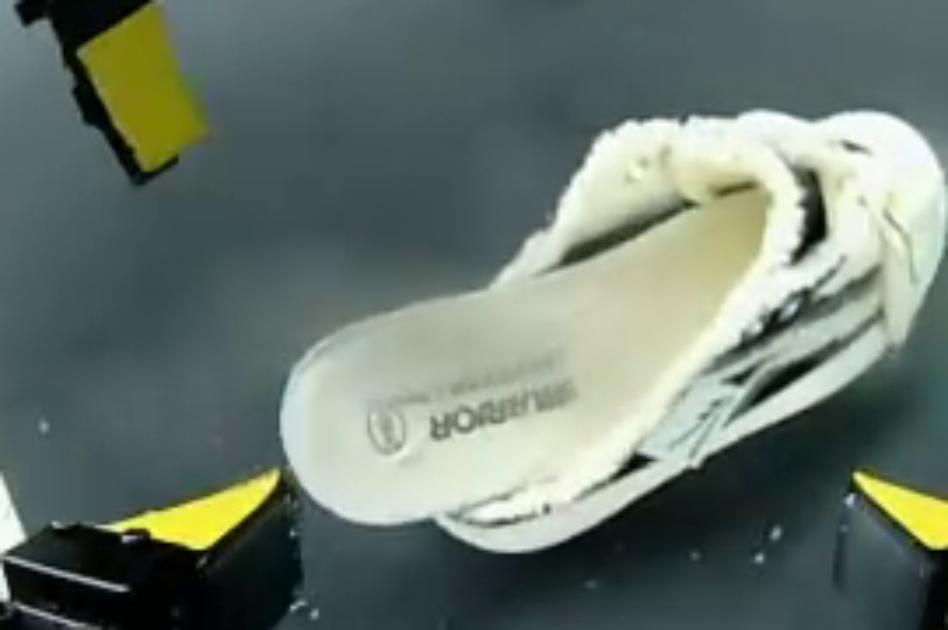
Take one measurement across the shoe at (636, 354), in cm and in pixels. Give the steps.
Physical size ~ 10.1 cm
Edges: (557, 210), (696, 465)
Apparent size = sqrt((696 - 557)**2 + (465 - 210)**2) = 290 px
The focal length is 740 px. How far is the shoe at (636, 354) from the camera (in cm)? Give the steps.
Depth = focal length * physical size / apparent size = 740 * 10.1 / 290 = 25.8 cm
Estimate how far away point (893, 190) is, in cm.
26.2
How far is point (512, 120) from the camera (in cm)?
36.2
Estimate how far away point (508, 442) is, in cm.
23.4
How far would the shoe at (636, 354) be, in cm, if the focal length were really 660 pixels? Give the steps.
Depth = focal length * physical size / apparent size = 660 * 10.1 / 290 = 23.0 cm
